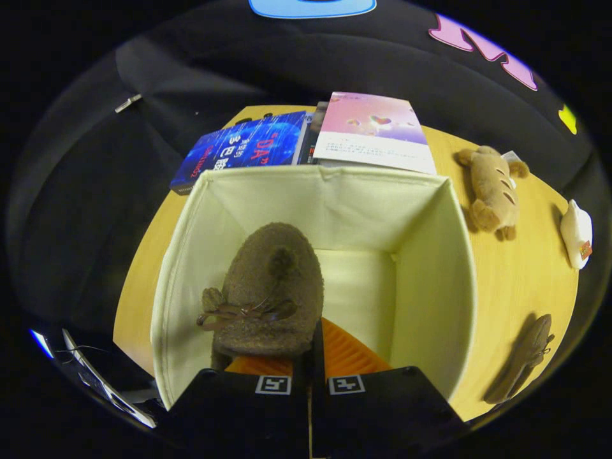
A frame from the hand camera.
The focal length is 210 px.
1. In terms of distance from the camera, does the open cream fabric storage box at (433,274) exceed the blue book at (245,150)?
No
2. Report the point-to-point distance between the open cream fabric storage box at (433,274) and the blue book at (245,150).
Around 13 inches
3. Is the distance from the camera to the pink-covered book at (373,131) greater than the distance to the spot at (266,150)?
No
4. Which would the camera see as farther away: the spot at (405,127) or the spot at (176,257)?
The spot at (405,127)
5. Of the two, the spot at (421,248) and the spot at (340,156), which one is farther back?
The spot at (340,156)
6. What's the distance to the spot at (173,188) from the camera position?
Around 14 inches
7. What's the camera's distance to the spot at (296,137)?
Around 12 inches
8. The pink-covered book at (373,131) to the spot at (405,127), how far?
Around 2 inches
